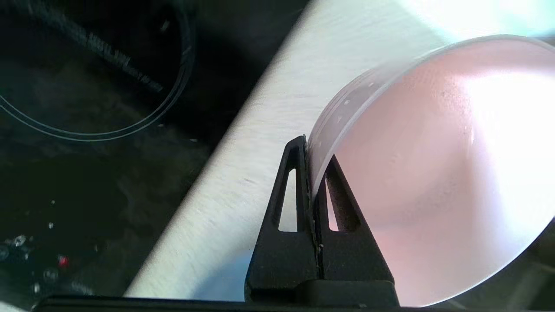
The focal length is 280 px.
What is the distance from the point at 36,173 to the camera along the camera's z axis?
0.873 feet

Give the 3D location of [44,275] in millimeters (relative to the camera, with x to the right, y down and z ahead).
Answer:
(-225, 111, 269)

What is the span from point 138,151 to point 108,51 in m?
0.100

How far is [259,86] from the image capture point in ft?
1.001

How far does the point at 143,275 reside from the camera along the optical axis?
0.957 ft

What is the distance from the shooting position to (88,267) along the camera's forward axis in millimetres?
279

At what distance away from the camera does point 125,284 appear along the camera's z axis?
0.288 metres

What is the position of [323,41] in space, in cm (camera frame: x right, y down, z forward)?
(5.1, -13.3, 31.4)

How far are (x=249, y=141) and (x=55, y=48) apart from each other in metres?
0.200

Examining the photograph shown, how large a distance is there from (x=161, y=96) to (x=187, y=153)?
63mm

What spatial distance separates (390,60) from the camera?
32.6 cm

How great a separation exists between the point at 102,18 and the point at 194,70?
9.4cm

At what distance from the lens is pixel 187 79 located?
0.951 feet

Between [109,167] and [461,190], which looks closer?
[461,190]

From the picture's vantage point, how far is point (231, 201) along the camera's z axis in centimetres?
30.4

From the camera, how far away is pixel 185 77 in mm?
289

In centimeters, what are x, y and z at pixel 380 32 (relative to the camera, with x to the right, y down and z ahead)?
(11.9, -14.8, 32.4)

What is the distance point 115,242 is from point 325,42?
1.011ft

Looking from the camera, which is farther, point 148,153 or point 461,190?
point 148,153

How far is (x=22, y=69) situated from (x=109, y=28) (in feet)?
0.280
